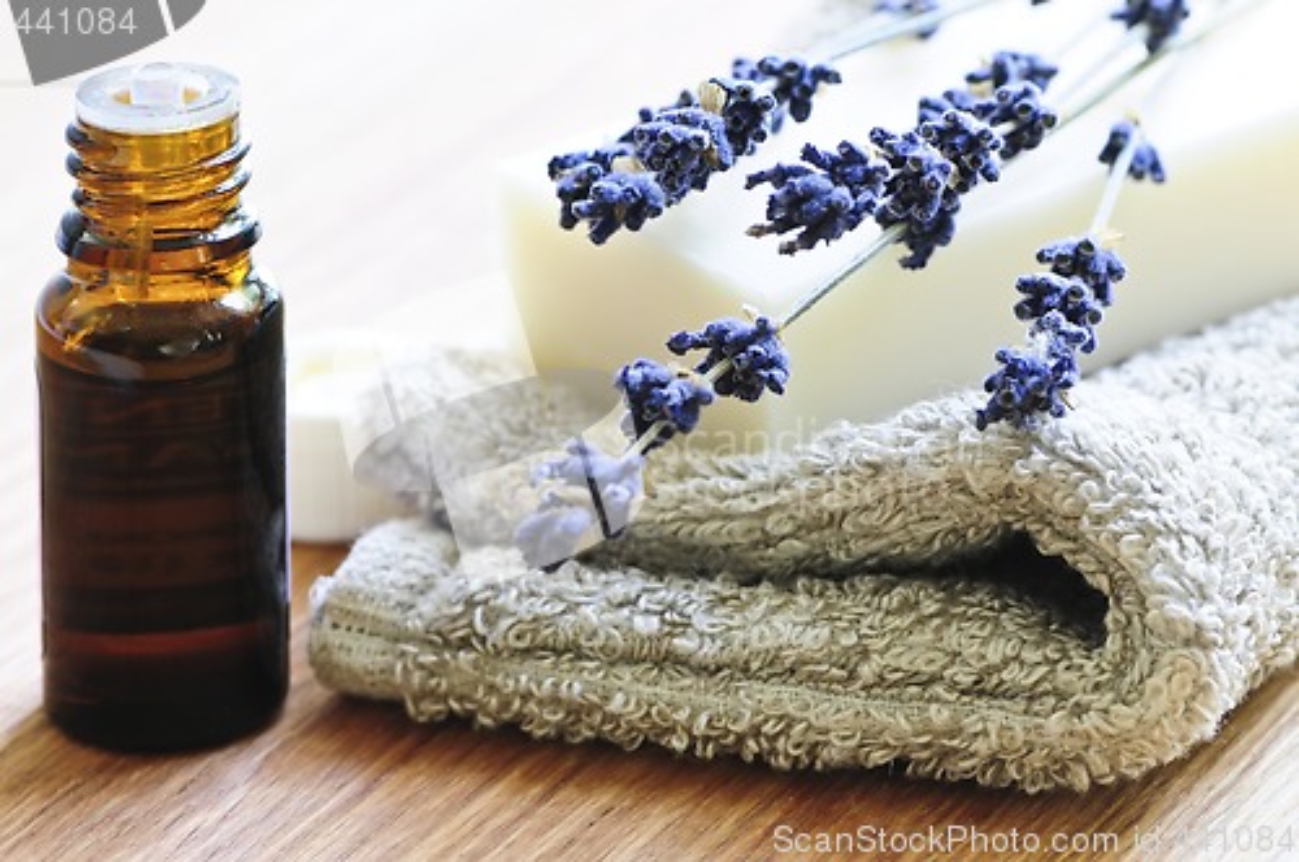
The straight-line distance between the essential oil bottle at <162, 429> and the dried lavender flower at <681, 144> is 5.6 cm.
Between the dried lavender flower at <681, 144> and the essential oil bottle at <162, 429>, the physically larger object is the essential oil bottle.
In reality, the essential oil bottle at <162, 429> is 2.3 cm wide.
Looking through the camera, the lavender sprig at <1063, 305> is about 34.7 cm away.
